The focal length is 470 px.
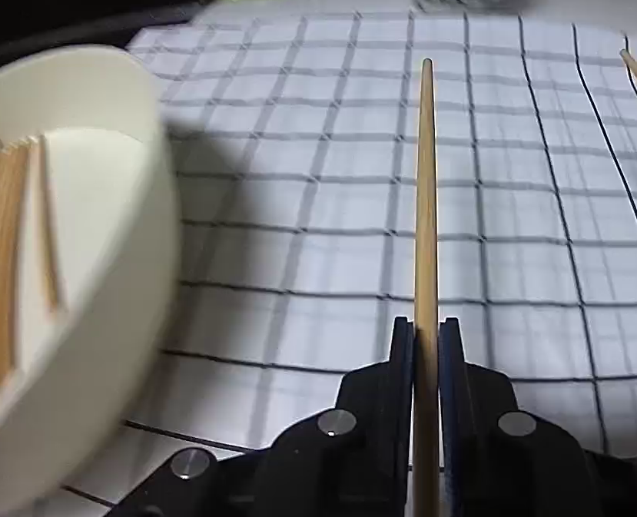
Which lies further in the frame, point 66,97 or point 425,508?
point 66,97

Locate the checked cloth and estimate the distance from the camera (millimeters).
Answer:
[579, 174], 247 millimeters

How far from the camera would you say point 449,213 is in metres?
0.241

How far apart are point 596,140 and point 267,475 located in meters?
0.294

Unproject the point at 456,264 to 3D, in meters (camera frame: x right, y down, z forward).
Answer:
(0.067, 0.003, 0.221)

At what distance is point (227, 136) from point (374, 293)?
15.9cm

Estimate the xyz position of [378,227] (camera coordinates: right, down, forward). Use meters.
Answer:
(0.031, -0.016, 0.242)

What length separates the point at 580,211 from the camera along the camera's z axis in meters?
0.229

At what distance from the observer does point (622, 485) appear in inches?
2.40

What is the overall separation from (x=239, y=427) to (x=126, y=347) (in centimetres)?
5.6

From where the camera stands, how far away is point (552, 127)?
27.6 centimetres

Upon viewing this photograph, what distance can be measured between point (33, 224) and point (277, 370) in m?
0.172

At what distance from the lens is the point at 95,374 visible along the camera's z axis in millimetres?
151

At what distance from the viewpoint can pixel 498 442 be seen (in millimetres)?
75

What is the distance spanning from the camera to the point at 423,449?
105mm

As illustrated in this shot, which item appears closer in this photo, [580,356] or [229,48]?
[580,356]

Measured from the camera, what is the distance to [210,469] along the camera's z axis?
7.3 centimetres

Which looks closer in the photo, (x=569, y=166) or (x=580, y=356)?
(x=580, y=356)
